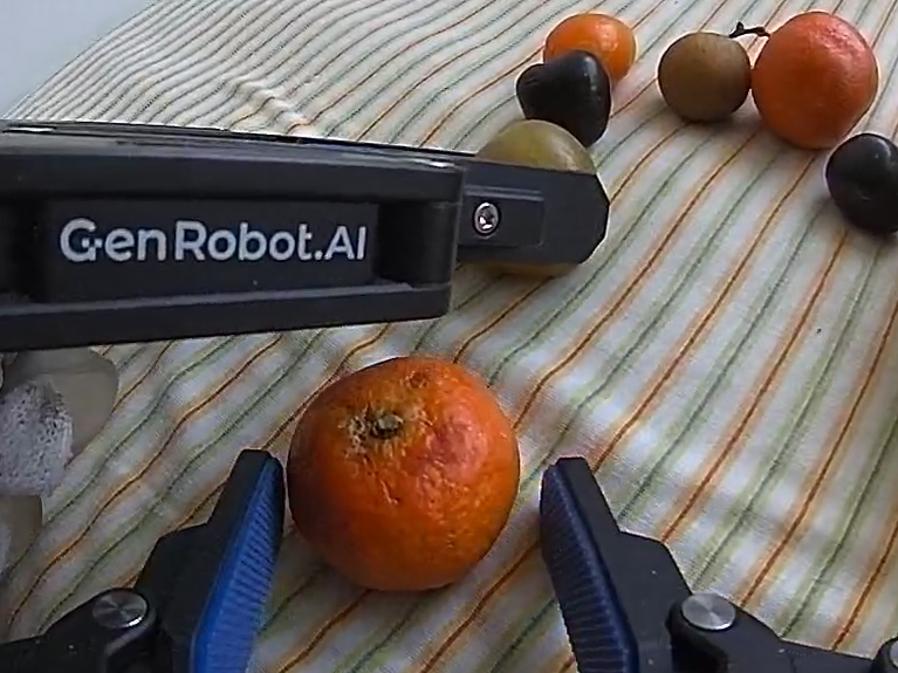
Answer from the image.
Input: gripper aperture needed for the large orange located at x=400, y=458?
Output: 3.7 centimetres
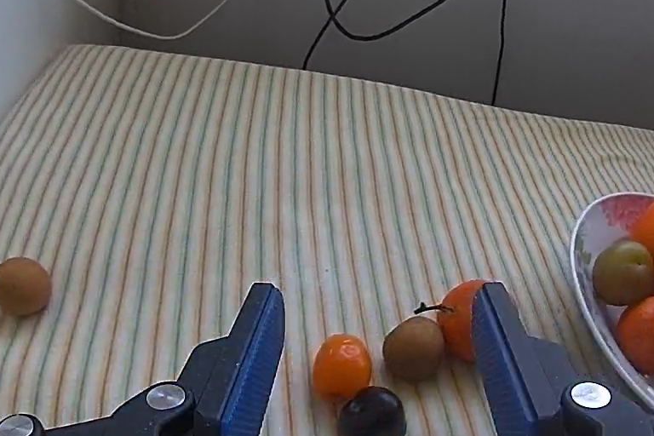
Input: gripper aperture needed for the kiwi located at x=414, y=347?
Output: 2.7 centimetres
